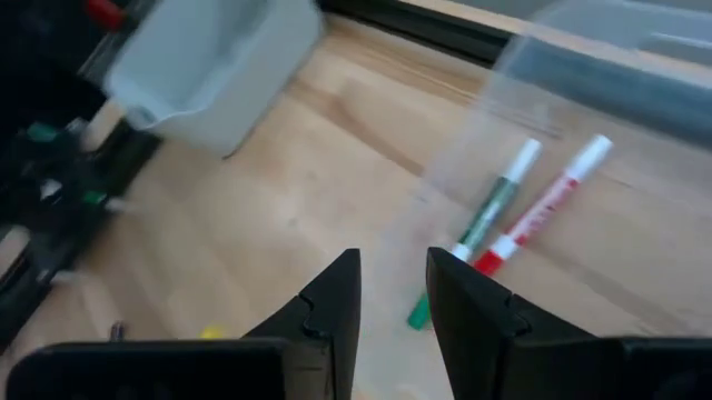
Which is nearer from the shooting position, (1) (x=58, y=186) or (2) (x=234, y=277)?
(2) (x=234, y=277)

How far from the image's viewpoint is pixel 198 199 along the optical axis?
0.362m

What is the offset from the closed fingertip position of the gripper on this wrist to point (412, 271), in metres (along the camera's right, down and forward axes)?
(0.022, 0.029, 0.129)

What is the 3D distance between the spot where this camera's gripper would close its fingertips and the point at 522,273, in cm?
13.0

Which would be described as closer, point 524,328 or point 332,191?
point 524,328

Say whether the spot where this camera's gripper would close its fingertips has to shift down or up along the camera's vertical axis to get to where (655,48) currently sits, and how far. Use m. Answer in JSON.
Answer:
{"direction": "up", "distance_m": 0.080}

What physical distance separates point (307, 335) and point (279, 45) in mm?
323

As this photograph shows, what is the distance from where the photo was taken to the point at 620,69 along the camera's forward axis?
186mm

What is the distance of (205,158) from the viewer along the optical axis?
0.380 m

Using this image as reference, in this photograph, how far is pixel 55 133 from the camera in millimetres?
495

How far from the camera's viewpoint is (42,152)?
0.447 metres

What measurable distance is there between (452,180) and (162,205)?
312 mm

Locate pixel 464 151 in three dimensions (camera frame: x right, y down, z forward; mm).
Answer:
(70, -34, 249)

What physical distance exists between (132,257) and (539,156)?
1.308 feet

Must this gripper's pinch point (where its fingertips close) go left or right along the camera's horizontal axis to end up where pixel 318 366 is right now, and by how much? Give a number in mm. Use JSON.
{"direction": "left", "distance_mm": 17}

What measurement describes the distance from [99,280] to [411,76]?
0.394 m

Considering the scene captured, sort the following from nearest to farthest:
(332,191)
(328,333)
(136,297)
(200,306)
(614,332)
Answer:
(328,333) → (614,332) → (332,191) → (200,306) → (136,297)

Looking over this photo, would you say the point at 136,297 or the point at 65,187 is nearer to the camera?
the point at 136,297

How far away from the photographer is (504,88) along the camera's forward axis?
0.250 meters

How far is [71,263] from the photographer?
0.419 m

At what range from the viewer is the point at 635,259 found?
18.5 cm

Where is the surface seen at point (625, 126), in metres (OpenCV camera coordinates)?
(0.152, -0.043, 0.206)

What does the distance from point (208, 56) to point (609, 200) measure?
419mm

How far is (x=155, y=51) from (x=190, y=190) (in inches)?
5.96

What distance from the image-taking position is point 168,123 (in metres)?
0.302

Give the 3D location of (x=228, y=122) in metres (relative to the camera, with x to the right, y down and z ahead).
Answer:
(-0.125, -0.072, 0.333)

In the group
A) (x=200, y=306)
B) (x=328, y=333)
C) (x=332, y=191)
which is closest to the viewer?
(x=328, y=333)
